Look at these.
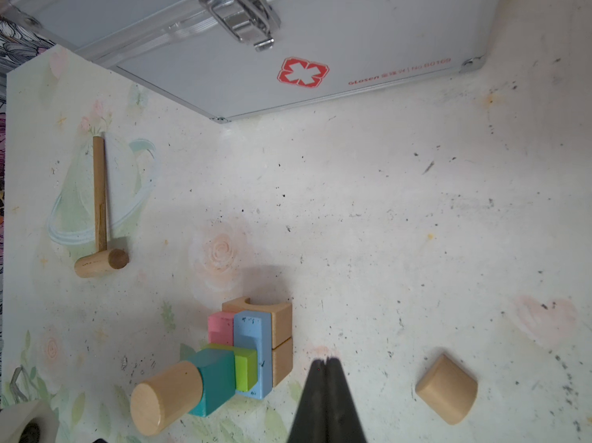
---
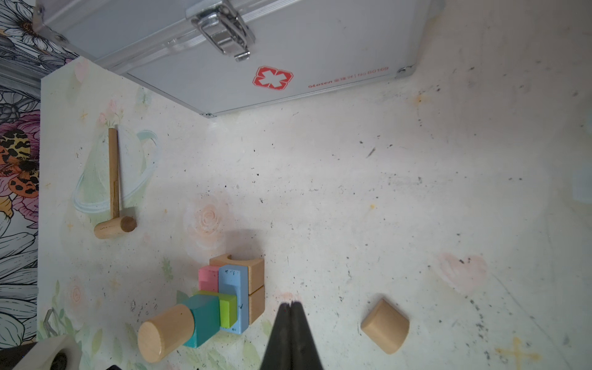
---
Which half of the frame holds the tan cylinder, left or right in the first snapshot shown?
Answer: left
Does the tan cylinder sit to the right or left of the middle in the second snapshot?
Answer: left
